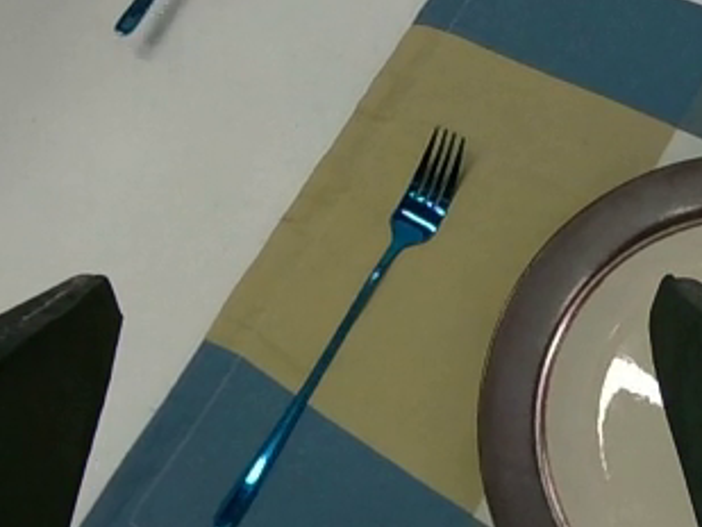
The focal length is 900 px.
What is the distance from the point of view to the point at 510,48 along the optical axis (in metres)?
0.441

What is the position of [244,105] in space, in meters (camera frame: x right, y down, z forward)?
(-0.058, -0.087, 0.488)

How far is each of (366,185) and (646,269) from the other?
0.142m

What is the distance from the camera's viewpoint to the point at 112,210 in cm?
49.6

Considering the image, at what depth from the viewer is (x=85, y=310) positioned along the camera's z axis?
137mm

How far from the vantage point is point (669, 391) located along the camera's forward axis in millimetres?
140

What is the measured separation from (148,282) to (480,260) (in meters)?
0.176

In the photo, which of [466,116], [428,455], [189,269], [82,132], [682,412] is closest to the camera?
[682,412]

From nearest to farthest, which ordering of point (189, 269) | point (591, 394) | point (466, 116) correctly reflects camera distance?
1. point (591, 394)
2. point (466, 116)
3. point (189, 269)

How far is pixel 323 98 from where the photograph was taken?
473mm

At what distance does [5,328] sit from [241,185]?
360mm

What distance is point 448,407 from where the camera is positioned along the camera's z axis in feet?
1.320

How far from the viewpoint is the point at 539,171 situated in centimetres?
41.8

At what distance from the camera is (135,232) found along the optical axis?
19.16 inches

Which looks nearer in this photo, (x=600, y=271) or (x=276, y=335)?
(x=600, y=271)

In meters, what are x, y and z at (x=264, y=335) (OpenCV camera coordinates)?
(-0.041, 0.034, 0.442)

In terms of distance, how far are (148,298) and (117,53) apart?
158 mm

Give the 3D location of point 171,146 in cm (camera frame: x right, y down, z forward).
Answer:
(-9.9, -6.5, 49.5)

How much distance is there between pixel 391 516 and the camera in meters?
0.398

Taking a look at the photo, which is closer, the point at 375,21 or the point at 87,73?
the point at 375,21

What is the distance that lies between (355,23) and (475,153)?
4.25 inches
